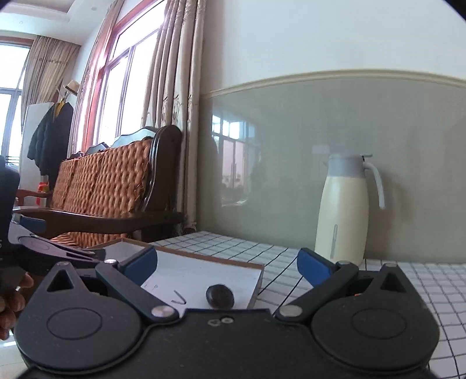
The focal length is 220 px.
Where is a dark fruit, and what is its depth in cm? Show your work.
Position in the image: (220, 296)
Edges: (205, 295), (234, 297)
Size in pixels = sqrt((234 - 205)^2 + (297 - 295)^2) = 29 px
Physical size: about 4.2 cm
Depth = focal length * physical size / size in pixels = 220 * 4.2 / 29 = 31.9 cm
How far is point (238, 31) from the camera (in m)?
0.772
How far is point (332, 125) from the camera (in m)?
0.575
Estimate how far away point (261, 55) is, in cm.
71.5
